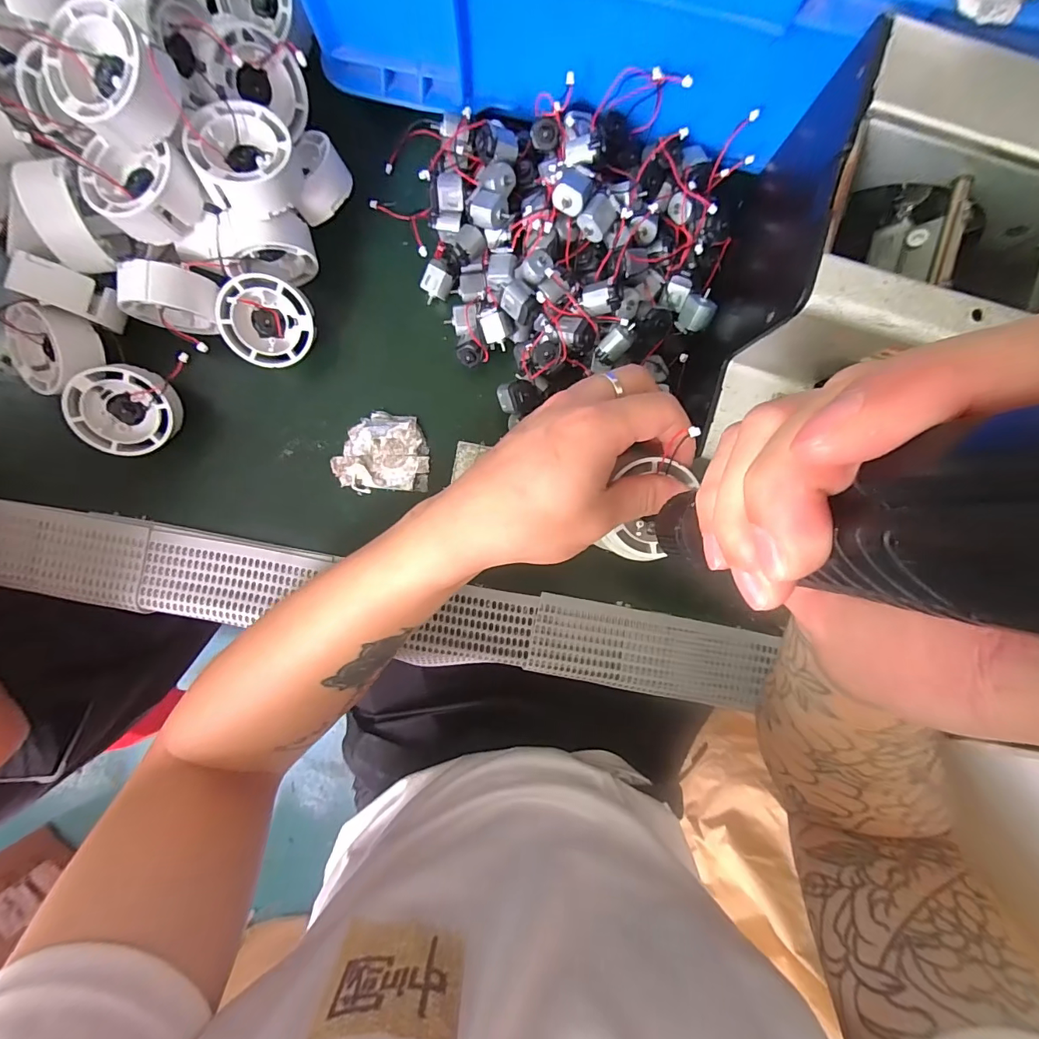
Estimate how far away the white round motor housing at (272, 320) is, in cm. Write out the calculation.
Edges: (214, 318), (315, 318)
Real size ≈ 6.6 cm
Apparent size = 315 − 214 = 101 px
Focal length ≈ 460 px
Depth = focal length × real size ÷ apparent size = 460 × 6.6 ÷ 101 = 30.1 cm
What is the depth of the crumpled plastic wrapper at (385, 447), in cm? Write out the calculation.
Edges: (330, 461), (429, 461)
Real size ≈ 7.1 cm
Apparent size = 429 − 330 = 99 px
Depth = focal length × real size ÷ apparent size = 460 × 7.1 ÷ 99 = 33.0 cm
